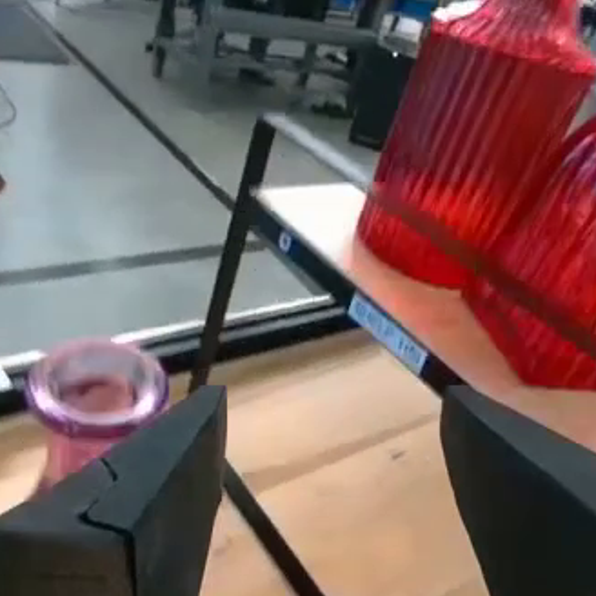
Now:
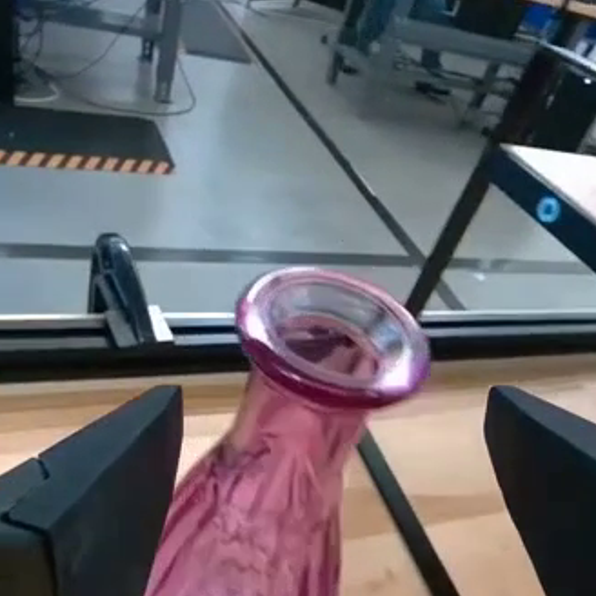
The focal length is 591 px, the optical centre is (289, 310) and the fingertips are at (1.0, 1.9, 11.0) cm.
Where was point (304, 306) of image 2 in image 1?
[79, 371]
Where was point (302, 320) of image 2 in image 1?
[78, 382]
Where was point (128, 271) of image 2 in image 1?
out of view
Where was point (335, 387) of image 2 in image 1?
[103, 426]
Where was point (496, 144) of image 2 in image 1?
[247, 186]
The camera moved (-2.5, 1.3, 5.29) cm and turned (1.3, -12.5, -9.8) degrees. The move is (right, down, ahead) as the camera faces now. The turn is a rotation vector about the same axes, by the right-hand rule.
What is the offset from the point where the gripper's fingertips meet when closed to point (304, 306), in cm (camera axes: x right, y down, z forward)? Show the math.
Same point in image 1: (79, 371)
Lens distortion: small
With the camera's turn undone = (79, 371) rotated by (-1.3, 12.5, 9.8) degrees = (207, 357)
Parallax in x = 207 − 304 = -97 px
Pixels from centre = 207 − 289 = -82 px
Depth = (focal length × move right − pixels from centre × move ahead) / parallax = (591 × (-2.5) − (-82) × 5.29) / (-97) = (-1477.5 − (-433.78)) / (-97) = -1043.72 / (-97) = 10.8 cm
Right of the camera = (x − centre x) × depth / focal length = (304 − 289) × 10.8 / 591 = 0.3 cm
Down from the camera = (y − centre y) × depth / focal length = (306 − 310) × 10.8 / 591 = -0.1 cm
From the fingertips = (right, down, depth) − fingertips = (0.3, -0.1, 10.8) − (1.0, 1.9, 11.0) = (-0.7, -2.0, -0.2) cm
Is that point where the fingertips would close? no
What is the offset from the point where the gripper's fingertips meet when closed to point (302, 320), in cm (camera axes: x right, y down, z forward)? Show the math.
Same point in image 1: (78, 382)
Lens distortion: small
With the camera's turn undone = (78, 382) rotated by (-1.3, 12.5, 9.8) degrees = (204, 367)
Parallax in x = 204 − 302 = -98 px
Pixels from centre = 204 − 289 = -85 px
Depth = (focal length × move right − pixels from centre × move ahead) / parallax = (591 × (-2.5) − (-85) × 5.29) / (-98) = (-1477.5 − (-449.65)) / (-98) = -1027.85 / (-98) = 10.5 cm
Right of the camera = (x − centre x) × depth / focal length = (302 − 289) × 10.5 / 591 = 0.2 cm
Down from the camera = (y − centre y) × depth / focal length = (320 − 310) × 10.5 / 591 = 0.2 cm
From the fingertips = (right, down, depth) − fingertips = (0.2, 0.2, 10.5) − (1.0, 1.9, 11.0) = (-0.8, -1.7, -0.5) cm
Is that point where the fingertips would close? maybe
